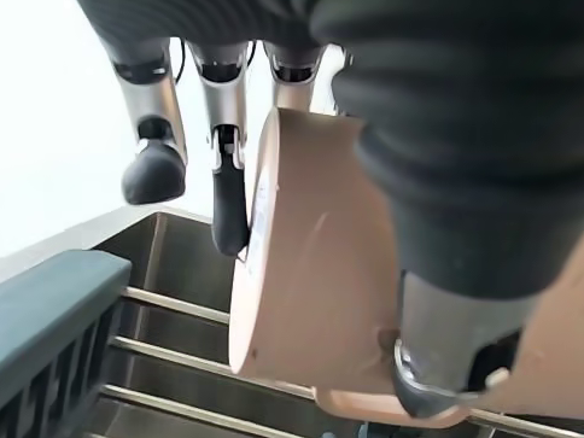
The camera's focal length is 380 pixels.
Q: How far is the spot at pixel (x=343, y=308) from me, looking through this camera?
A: 9.3 centimetres
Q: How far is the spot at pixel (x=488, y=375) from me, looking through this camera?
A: 7.2 centimetres
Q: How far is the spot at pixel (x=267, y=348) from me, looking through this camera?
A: 9.5 centimetres
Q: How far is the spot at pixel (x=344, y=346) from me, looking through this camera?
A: 9.5 centimetres
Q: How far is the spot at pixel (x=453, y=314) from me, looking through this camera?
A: 6.2 centimetres
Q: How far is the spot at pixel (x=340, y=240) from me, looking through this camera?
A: 9.0 centimetres
